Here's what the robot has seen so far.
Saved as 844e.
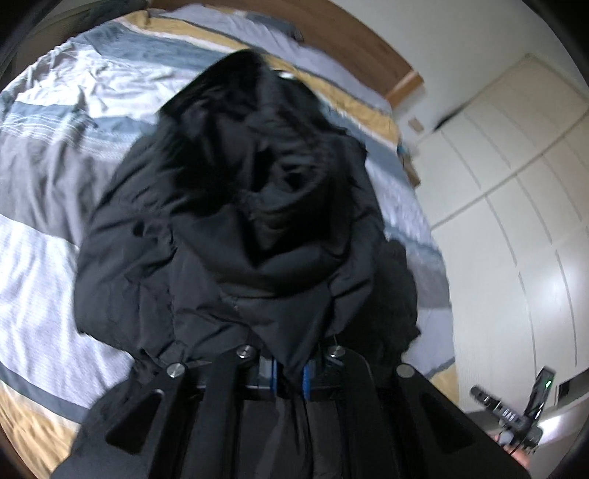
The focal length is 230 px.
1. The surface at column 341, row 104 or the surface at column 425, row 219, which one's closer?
the surface at column 425, row 219
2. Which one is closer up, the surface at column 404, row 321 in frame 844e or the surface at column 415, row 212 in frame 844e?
the surface at column 404, row 321 in frame 844e
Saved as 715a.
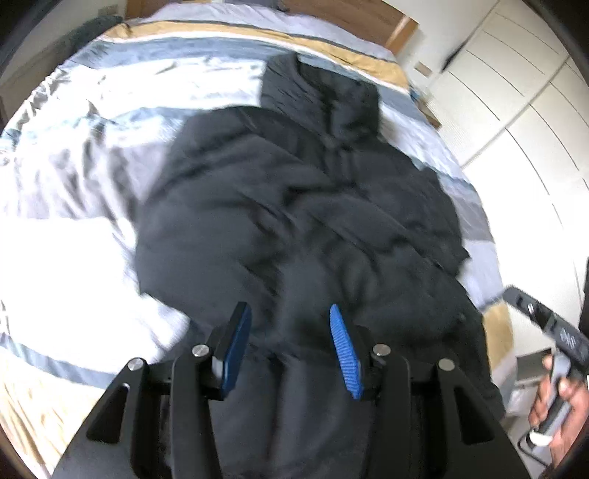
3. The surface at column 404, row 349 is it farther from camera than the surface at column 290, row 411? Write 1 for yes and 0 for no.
1
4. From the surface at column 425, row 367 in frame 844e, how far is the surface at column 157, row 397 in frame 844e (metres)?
0.604 meters
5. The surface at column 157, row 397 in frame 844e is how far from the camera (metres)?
0.049 meters
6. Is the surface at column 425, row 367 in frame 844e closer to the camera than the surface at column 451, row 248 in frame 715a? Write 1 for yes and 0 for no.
0
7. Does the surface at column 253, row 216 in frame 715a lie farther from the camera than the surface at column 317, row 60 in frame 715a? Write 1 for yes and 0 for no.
0
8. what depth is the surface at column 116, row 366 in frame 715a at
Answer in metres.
0.158 meters
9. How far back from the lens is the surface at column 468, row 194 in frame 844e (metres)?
1.181 meters
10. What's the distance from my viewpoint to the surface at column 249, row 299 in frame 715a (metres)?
0.163 meters
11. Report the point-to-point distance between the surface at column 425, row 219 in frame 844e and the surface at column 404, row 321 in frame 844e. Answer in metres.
0.677 meters
